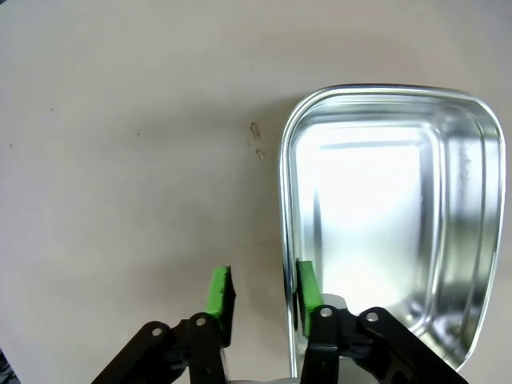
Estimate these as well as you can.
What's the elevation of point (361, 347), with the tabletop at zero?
Approx. 9.3 cm

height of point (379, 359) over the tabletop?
Approx. 9.9 cm

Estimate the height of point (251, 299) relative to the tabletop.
Approx. 0.0 cm

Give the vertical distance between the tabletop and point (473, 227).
Approx. 2.6 cm

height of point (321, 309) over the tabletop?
Approx. 7.7 cm

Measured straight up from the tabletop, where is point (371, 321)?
Approx. 9.0 cm

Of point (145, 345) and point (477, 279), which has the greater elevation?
Point (145, 345)

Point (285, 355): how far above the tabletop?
Approx. 0.0 cm

